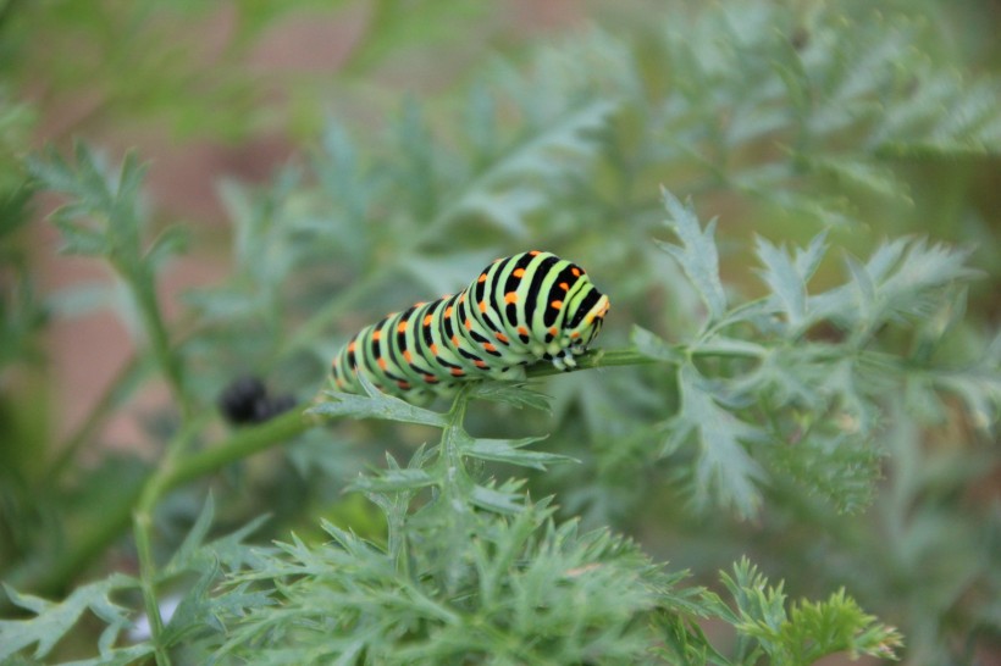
What is the distance between the camera and the serrated leaf at <718, 448>, in cm? Just the number. Answer: 17.7
The point at <56, 571> — depth, in cm? Just the number. Answer: 24.4
How much distance lies between the point at <602, 388> and the serrated leaf at <718, 448>, point to point, in cm? Just the number. Answer: 6.5
Which has the lower depth value, the point at <602, 388> or the point at <457, 499>? Answer: point at <457, 499>
Give the depth of the point at <543, 112> relative to the camera. I need it in cm. Just the number. Answer: 25.0
